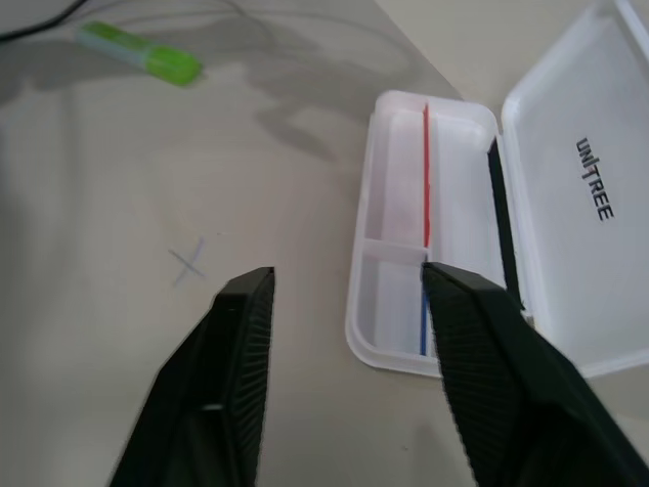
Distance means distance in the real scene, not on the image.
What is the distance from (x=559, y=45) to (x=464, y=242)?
0.148 meters

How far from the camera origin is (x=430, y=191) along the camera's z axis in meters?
0.268

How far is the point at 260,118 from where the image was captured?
0.294 metres

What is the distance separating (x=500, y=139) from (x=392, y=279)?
0.157m

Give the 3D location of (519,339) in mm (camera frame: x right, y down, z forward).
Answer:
(32, 16, 66)

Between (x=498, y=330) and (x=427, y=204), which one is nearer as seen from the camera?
(x=498, y=330)

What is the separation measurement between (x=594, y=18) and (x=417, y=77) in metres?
0.135

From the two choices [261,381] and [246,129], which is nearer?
[261,381]

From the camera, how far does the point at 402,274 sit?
0.228 meters

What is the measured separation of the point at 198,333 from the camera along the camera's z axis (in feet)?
0.239

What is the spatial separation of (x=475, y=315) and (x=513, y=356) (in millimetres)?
11

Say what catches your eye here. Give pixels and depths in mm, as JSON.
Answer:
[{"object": "small pencilled cross", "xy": [187, 265], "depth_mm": 215}]

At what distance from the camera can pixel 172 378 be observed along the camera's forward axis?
0.217 feet

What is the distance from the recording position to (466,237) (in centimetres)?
24.8

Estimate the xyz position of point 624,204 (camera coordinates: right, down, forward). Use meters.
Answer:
(0.137, -0.018, 0.185)

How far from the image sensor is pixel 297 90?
12.48 inches

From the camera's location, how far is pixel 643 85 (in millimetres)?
192

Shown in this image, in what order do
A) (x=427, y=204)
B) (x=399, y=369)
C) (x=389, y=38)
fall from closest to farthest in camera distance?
(x=399, y=369), (x=427, y=204), (x=389, y=38)
